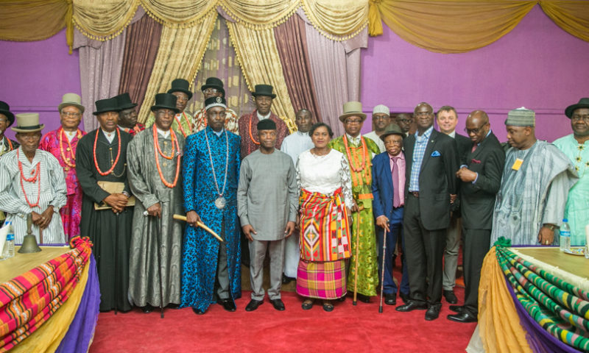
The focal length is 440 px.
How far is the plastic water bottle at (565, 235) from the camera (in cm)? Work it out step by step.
Endpoints: (564, 218), (564, 251)
Actual size ≈ 21.6 cm
Apparent size = 251 - 218 = 33 px
Distance = focal length · actual size / apparent size = 440 · 21.6 / 33 = 288.0 cm
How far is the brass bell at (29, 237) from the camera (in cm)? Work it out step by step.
Endpoints: (28, 214), (39, 251)
Actual size ≈ 24.3 cm
Apparent size = √((39 - 28)² + (251 - 214)²) = 39 px
Distance = focal length · actual size / apparent size = 440 · 24.3 / 39 = 274.2 cm
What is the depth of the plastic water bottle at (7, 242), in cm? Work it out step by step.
Endpoints: (7, 221), (7, 258)
Actual size ≈ 22.0 cm
Apparent size = 258 - 221 = 37 px
Distance = focal length · actual size / apparent size = 440 · 22.0 / 37 = 261.6 cm
